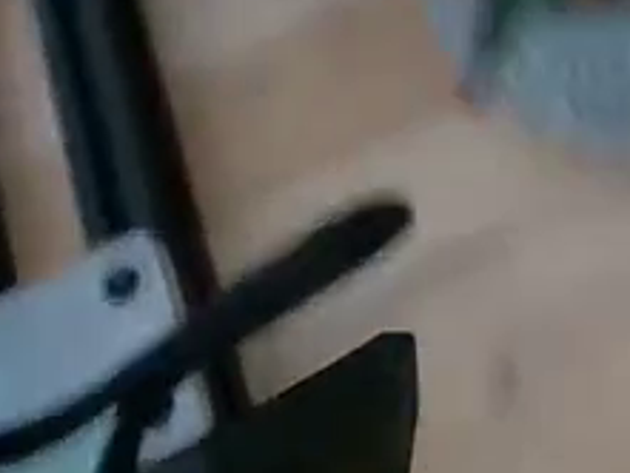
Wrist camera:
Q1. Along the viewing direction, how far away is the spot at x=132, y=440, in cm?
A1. 20.8 centimetres

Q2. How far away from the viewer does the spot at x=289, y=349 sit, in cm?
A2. 23.1 centimetres

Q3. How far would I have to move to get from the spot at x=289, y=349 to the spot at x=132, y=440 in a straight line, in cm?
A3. 4.2 centimetres

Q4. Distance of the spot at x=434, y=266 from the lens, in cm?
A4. 21.8 centimetres

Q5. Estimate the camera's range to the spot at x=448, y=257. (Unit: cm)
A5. 21.7 centimetres

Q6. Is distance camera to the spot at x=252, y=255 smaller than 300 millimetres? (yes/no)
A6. yes

